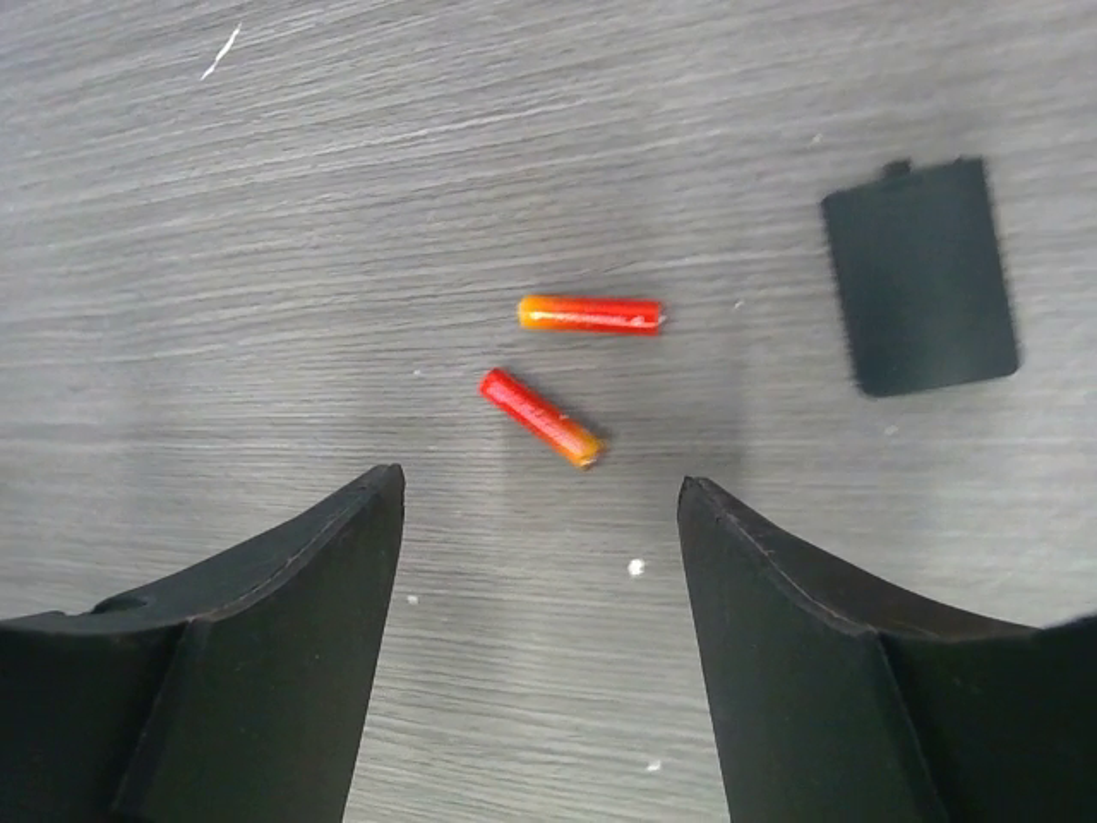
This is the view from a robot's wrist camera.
Give me a length estimate for the small black cover @ (916, 258). I need it in mm. Roughly is fine. Number only. 59
